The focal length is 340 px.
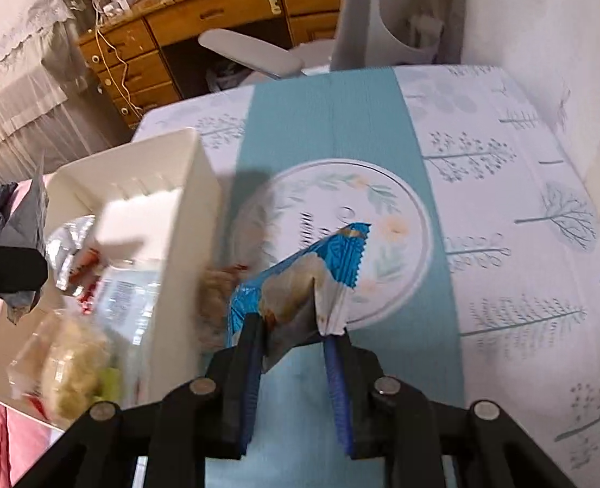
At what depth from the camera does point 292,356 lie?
27.3 cm

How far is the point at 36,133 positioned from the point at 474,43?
171.7 cm

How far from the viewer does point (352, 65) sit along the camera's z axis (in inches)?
20.92

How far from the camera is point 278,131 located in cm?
42.5

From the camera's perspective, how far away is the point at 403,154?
1.209 feet

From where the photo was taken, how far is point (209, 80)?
137.6cm

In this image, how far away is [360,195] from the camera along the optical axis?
0.347 meters

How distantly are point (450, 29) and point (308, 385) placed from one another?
64.1cm

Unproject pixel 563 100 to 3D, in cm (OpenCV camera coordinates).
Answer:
(35.5, -18.8, 30.8)

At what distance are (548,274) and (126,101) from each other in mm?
1483

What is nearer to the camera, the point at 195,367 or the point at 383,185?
the point at 195,367

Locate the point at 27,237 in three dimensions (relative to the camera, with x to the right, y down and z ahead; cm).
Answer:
(-12.1, -0.2, 11.2)

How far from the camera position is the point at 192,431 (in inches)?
2.51

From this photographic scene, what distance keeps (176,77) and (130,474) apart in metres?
1.390

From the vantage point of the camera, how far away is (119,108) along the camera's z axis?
3.966 ft

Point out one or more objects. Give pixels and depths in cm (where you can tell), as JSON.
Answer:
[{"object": "brownish clear-wrapped snack", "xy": [213, 296]}, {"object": "blue snack packet", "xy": [319, 274], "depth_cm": 11.6}]

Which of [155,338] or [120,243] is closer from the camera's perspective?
[155,338]

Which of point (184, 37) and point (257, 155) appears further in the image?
point (184, 37)
